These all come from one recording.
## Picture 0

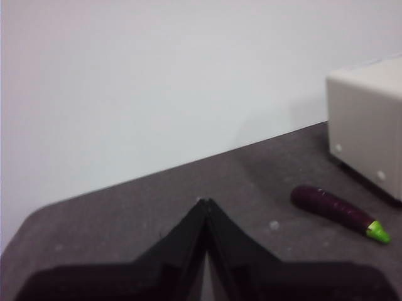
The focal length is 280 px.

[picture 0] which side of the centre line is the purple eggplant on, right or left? right
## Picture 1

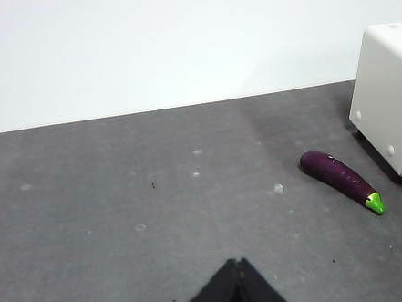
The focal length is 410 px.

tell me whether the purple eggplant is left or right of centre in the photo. right
